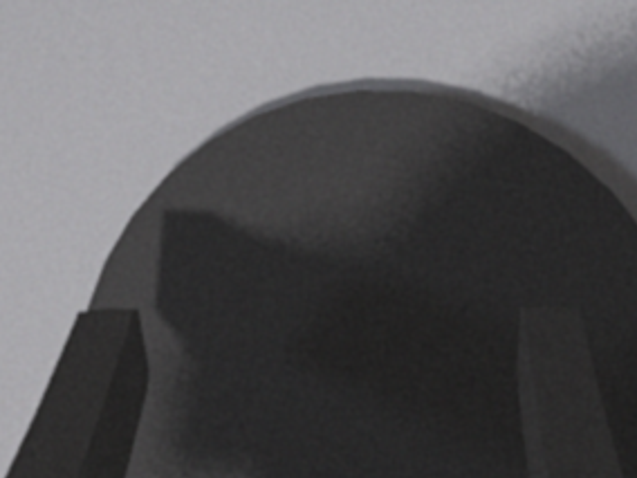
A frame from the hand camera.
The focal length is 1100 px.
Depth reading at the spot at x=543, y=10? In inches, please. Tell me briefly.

It's about 5.9 in away.

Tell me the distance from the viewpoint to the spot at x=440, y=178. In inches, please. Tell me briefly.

About 6.0 in.

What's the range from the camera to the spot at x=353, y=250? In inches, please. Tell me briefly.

6.1 in from the camera.

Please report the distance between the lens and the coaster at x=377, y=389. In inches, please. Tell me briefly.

6.2 in from the camera.

